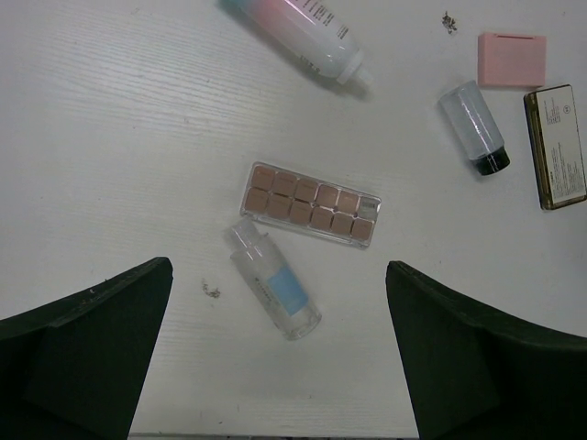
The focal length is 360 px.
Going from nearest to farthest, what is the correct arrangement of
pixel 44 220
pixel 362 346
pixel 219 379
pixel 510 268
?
pixel 44 220 → pixel 219 379 → pixel 362 346 → pixel 510 268

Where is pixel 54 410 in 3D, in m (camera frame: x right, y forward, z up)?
(-0.052, 0.078, -0.041)

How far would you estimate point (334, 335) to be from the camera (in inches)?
14.09

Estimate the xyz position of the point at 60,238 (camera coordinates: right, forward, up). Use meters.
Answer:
(-0.197, 0.305, -0.011)

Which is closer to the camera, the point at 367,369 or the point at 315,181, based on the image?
the point at 315,181

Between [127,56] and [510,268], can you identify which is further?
[510,268]

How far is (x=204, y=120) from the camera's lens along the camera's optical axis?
1.053ft

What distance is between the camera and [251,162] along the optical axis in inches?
13.05

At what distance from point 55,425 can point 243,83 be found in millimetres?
302

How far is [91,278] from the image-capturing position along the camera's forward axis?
1.021ft

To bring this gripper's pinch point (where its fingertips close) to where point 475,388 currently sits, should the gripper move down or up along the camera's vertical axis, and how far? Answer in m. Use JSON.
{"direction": "down", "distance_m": 0.018}

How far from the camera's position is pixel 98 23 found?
300 millimetres

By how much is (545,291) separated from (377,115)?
28.0 cm

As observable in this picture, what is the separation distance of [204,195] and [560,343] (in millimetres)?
294

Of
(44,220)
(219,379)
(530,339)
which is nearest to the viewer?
(530,339)

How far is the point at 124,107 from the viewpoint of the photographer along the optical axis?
1.010 ft

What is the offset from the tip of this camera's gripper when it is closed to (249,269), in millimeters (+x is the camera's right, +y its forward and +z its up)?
(-29, 155, -20)

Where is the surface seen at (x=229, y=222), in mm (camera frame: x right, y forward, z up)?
(-55, 331, 3)

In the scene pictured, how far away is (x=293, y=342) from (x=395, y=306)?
0.23m

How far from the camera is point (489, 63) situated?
1.194ft

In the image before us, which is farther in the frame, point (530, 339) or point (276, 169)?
point (276, 169)

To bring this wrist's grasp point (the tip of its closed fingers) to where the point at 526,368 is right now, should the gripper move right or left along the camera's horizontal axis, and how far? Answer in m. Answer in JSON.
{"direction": "right", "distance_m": 0.046}

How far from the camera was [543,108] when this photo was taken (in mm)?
380

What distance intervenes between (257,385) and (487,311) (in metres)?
0.30

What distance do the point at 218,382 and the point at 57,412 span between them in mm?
282

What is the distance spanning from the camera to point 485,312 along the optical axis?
0.294 feet

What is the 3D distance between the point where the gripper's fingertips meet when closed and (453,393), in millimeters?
81
